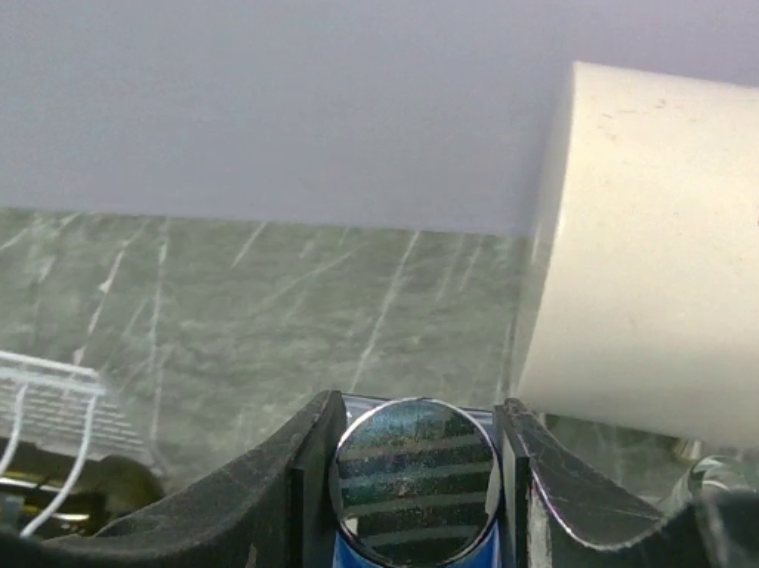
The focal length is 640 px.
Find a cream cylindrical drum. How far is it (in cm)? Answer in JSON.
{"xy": [700, 280], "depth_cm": 33.9}
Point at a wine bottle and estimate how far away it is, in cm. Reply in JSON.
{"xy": [116, 487], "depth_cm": 39.4}
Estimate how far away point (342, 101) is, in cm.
53.2
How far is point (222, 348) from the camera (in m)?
0.54
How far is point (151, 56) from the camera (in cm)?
50.2
